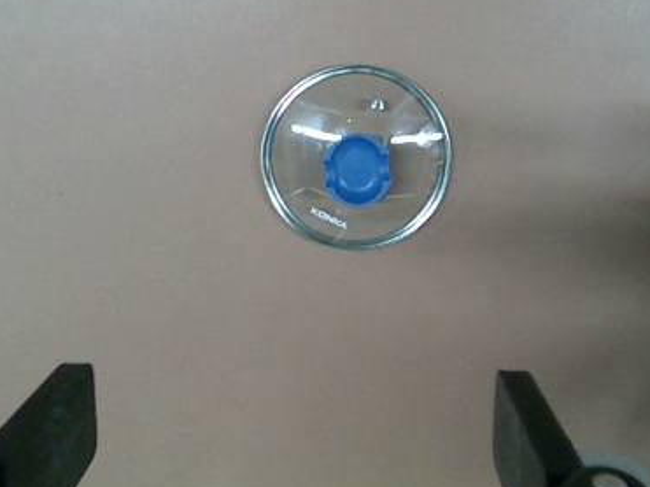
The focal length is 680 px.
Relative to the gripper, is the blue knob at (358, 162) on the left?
no
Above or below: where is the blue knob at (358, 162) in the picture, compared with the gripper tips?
above
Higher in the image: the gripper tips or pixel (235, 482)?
the gripper tips
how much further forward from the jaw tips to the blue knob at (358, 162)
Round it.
0.40 m
